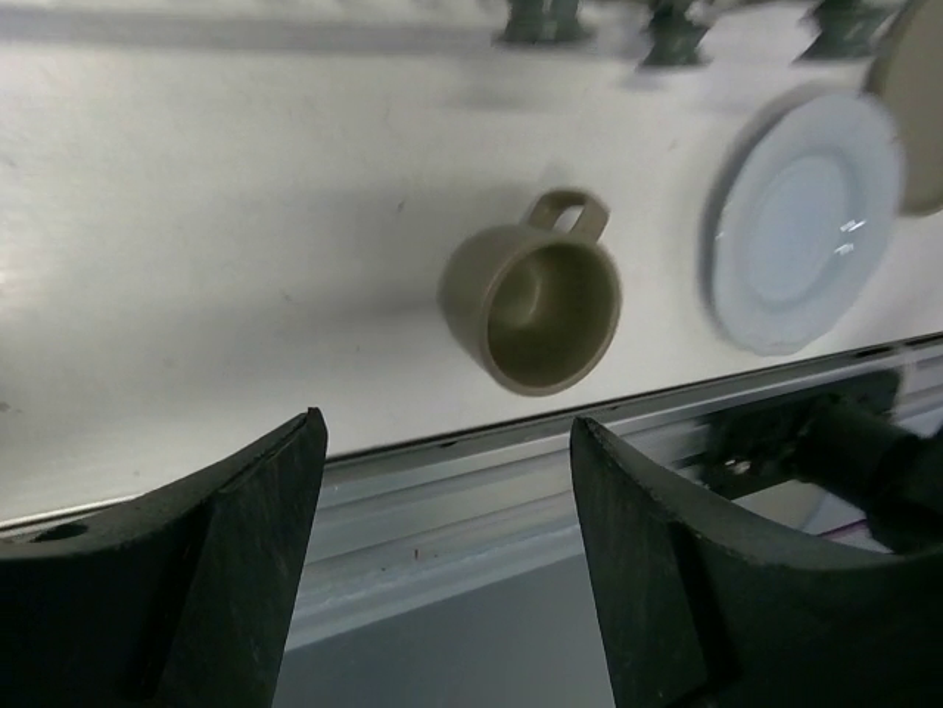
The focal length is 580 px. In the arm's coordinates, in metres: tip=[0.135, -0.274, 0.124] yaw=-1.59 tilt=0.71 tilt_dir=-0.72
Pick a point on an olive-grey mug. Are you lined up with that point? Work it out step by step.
Olive-grey mug: pixel (528, 291)
Going straight down, the gripper lands at: (327, 315)
Error right in the image ≈ 0.091 m
Error up in the image ≈ 0.004 m
Image right, in the arm's axes = (cos(yaw), sin(yaw)) = (cos(-1.59), sin(-1.59)) = (-0.019, -1.000)
Image up, in the arm's axes = (-sin(yaw), cos(yaw)) = (1.000, -0.019)
Move = error right * image right + error up * image up = 0.091 * (-0.019, -1.000) + 0.004 * (1.000, -0.019) = (0.002, -0.091) m
New position = tip + move = (0.135, -0.274) + (0.002, -0.091) = (0.137, -0.365) m
Length of the move = sqrt(0.002^2 + (-0.091)^2) = 0.091 m
Lined up (within 0.02 m)? 0.091 >= 0.02, so no
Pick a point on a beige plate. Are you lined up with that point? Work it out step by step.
Beige plate: pixel (905, 77)
Going straight down, the gripper lands at: (327, 315)
Error right in the image ≈ 0.344 m
Error up in the image ≈ 0.109 m
Image right, in the arm's axes = (cos(yaw), sin(yaw)) = (cos(-1.59), sin(-1.59)) = (-0.019, -1.000)
Image up, in the arm's axes = (-sin(yaw), cos(yaw)) = (1.000, -0.019)
Move = error right * image right + error up * image up = 0.344 * (-0.019, -1.000) + 0.109 * (1.000, -0.019) = (0.102, -0.346) m
New position = tip + move = (0.135, -0.274) + (0.102, -0.346) = (0.237, -0.620) m
Length of the move = sqrt(0.102^2 + (-0.346)^2) = 0.361 m
Lined up (within 0.02 m)? 0.361 >= 0.02, so no
